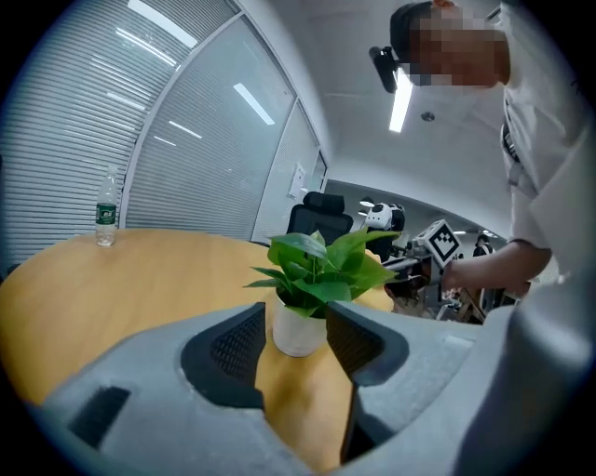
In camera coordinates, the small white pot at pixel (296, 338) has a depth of 166 millimeters.
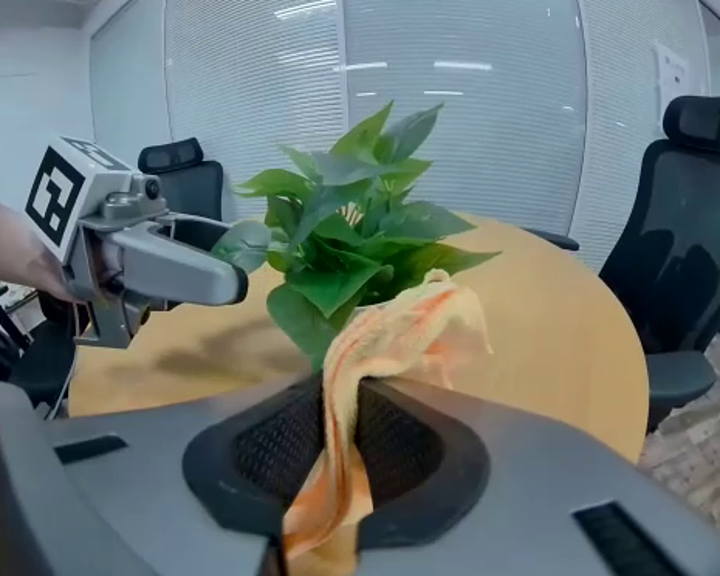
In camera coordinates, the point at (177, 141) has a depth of 893 millimeters.
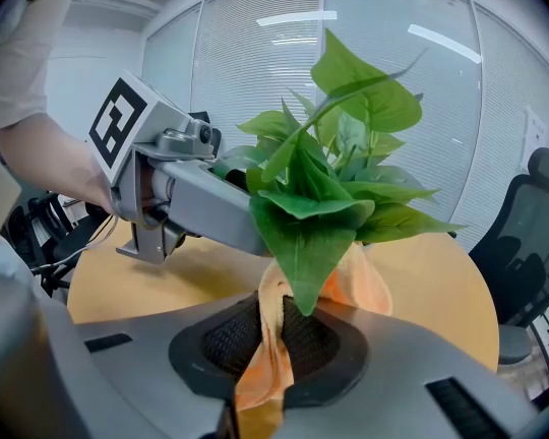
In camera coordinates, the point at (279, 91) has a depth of 827 millimeters.
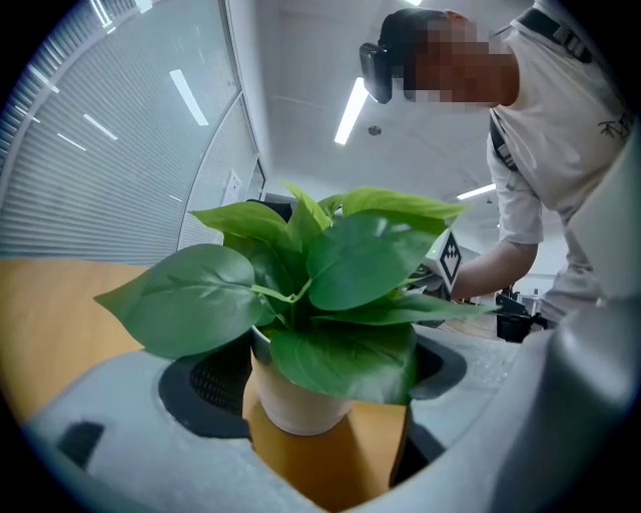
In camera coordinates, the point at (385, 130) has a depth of 2000 millimeters.
